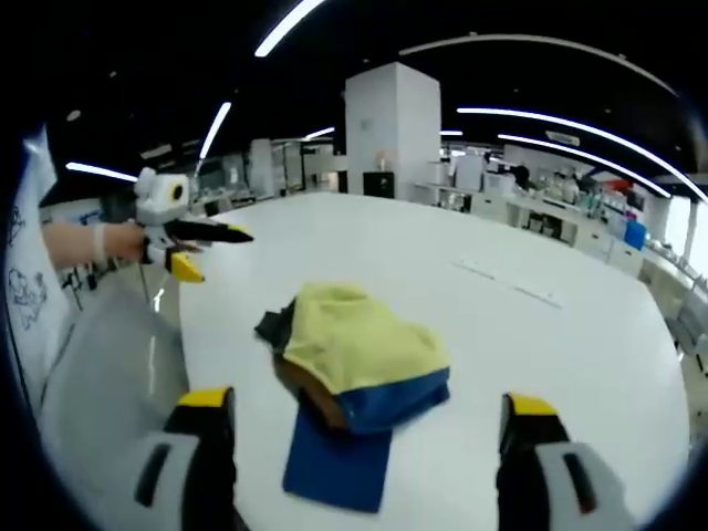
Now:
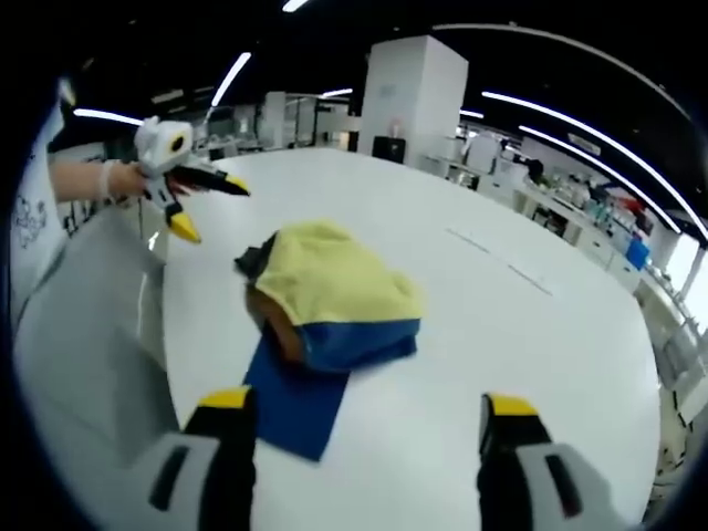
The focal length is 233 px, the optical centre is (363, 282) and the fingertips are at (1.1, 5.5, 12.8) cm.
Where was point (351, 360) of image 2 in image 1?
[392, 418]
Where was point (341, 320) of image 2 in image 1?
[376, 383]
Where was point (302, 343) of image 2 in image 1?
[344, 411]
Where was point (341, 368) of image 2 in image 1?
[383, 427]
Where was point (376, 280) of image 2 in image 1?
[400, 337]
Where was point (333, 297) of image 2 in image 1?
[363, 360]
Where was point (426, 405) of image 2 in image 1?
[465, 444]
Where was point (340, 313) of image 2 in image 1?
[374, 376]
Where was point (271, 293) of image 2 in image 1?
[302, 363]
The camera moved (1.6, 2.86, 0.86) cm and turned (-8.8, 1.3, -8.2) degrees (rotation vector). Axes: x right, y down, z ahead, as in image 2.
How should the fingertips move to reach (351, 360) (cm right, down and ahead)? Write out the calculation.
In image 1: (392, 418)
Lens distortion: too large to triangulate
Estimated depth: about 19.9 cm
Right of the camera: about -1.1 cm
Down from the camera: about 6.9 cm
From the fingertips = (right, down, depth) - fingertips = (-1.1, 6.9, 19.9) - (1.1, 5.5, 12.8) = (-2.2, 1.4, 7.1) cm
Would closing now pinch that exact spot? no
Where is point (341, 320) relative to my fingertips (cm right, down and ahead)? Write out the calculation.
In image 1: (376, 383)
Lens distortion: too large to triangulate
Estimated depth: about 20.9 cm
Right of the camera = (x - centre x) * depth / focal length = (341 - 363) * 20.9 / 233 = -2.0 cm
Down from the camera = (y - centre y) * depth / focal length = (320 - 282) * 20.9 / 233 = 3.4 cm
From the fingertips = (right, down, depth) - fingertips = (-2.0, 3.4, 20.9) - (1.1, 5.5, 12.8) = (-3.1, -2.1, 8.1) cm
Would closing now pinch that exact spot? no
